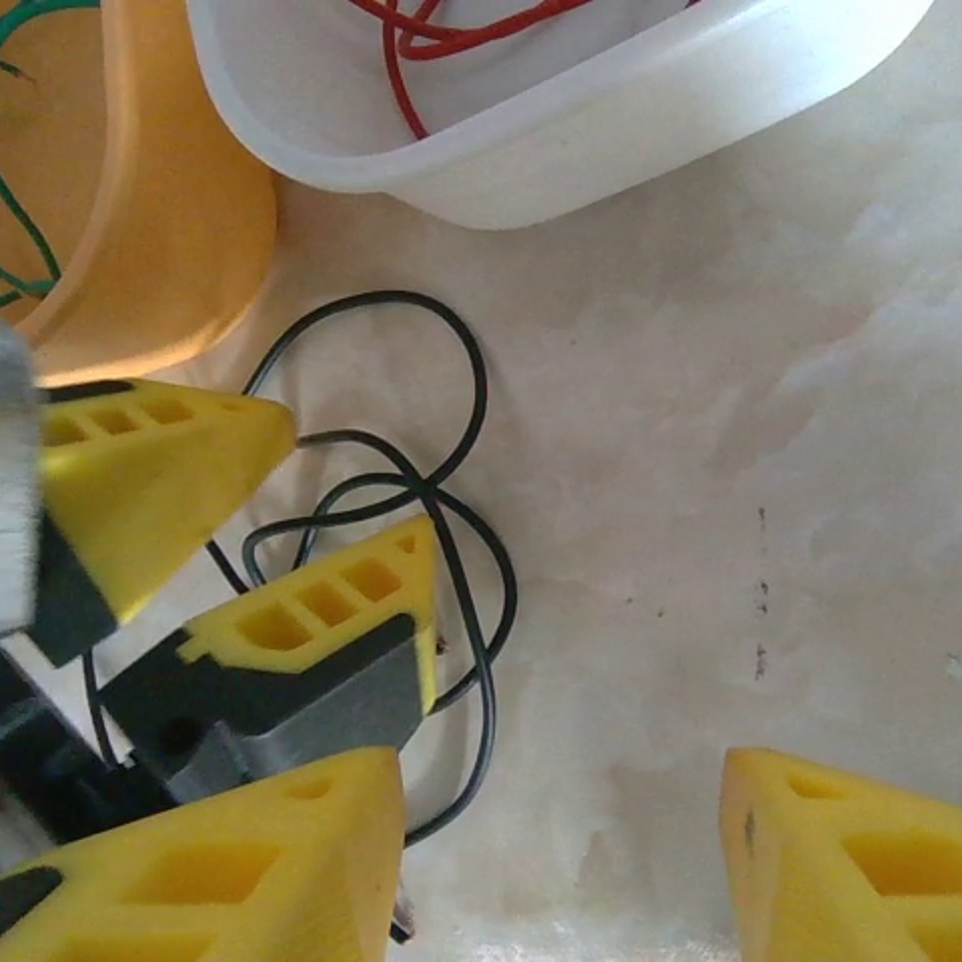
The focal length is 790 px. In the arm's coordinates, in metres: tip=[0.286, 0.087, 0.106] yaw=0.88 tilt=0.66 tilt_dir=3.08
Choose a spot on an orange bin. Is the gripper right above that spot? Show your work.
Orange bin: pixel (153, 209)
Spot straight below the gripper: (733, 668)
Gap right in the picture ≈ -0.120 m
Gap up in the picture ≈ 0.108 m
Picture right, in the arm's axes = (cos(yaw), sin(yaw)) = (cos(0.88), sin(0.88)) = (0.637, 0.771)
Picture up, in the arm's axes = (-sin(yaw), cos(yaw)) = (-0.771, 0.637)
Move = gap right × picture right + gap up × picture up = -0.120 × (0.637, 0.771) + 0.108 × (-0.771, 0.637) = (-0.160, -0.024) m
Target = tip + move = (0.286, 0.087) + (-0.160, -0.024) = (0.126, 0.063) m
Length of the move = √((-0.160)² + (-0.024)²) = 0.162 m
Lined up (within 0.02 m)? 0.162 ≥ 0.02, so no
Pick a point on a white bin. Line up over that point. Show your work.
White bin: pixel (582, 109)
Spot straight below the gripper: (733, 668)
Gap right in the picture ≈ -0.011 m
Gap up in the picture ≈ 0.104 m
Picture right, in the arm's axes = (cos(yaw), sin(yaw)) = (cos(0.88), sin(0.88)) = (0.637, 0.771)
Picture up, in the arm's axes = (-sin(yaw), cos(yaw)) = (-0.771, 0.637)
Move = gap right × picture right + gap up × picture up = -0.011 × (0.637, 0.771) + 0.104 × (-0.771, 0.637) = (-0.087, 0.058) m
Target = tip + move = (0.286, 0.087) + (-0.087, 0.058) = (0.199, 0.145) m
Length of the move = √((-0.087)² + 0.058²) = 0.105 m
Already lined up (within 0.02 m)? 0.105 ≥ 0.02, so no
